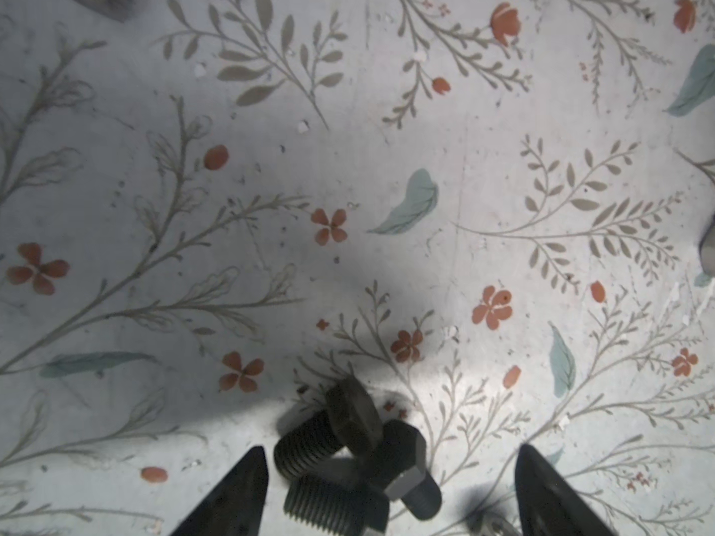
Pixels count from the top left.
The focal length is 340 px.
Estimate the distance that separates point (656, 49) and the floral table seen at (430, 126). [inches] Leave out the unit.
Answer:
3.8
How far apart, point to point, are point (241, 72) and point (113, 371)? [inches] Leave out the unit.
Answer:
3.7
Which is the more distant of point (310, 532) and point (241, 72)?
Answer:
point (310, 532)
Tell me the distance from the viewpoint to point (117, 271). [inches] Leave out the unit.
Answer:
4.3
